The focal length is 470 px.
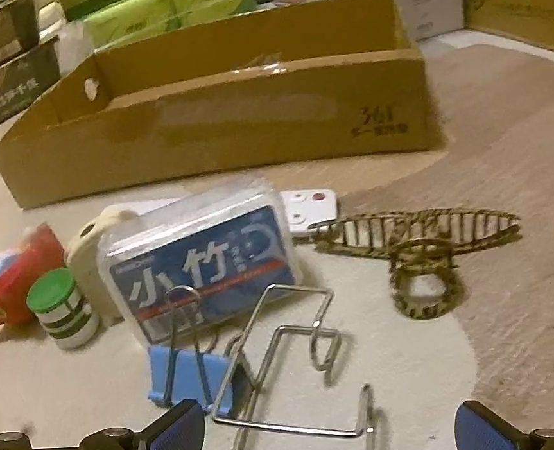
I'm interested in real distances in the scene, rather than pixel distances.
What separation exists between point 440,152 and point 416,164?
22 mm

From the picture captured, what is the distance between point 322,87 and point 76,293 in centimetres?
18.1

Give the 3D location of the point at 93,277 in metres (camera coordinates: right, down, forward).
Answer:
(-0.092, 0.024, 0.227)

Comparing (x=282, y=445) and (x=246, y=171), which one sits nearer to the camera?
(x=282, y=445)

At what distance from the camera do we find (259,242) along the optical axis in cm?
20.4

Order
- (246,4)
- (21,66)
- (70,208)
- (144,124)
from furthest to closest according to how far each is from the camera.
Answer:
(246,4), (21,66), (70,208), (144,124)

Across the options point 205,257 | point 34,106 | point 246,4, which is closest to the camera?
point 205,257

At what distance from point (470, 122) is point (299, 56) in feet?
0.710

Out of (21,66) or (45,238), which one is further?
(21,66)

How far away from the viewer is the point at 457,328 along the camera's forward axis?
7.48 inches

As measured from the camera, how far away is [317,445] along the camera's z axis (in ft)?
0.536

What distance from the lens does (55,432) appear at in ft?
0.633

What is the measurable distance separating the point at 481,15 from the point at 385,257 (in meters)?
0.399

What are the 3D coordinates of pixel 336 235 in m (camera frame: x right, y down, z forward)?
(0.031, 0.006, 0.251)

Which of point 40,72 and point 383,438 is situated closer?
point 383,438

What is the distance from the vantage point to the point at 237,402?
7.30 inches

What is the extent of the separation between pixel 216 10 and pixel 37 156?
43.8 cm

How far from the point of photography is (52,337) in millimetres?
243

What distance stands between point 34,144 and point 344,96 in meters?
0.226

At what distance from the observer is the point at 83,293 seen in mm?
230

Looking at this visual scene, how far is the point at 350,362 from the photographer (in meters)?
0.190

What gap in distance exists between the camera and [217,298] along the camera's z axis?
0.690 feet

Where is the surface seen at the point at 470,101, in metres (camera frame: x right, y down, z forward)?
(0.148, -0.101, 0.349)
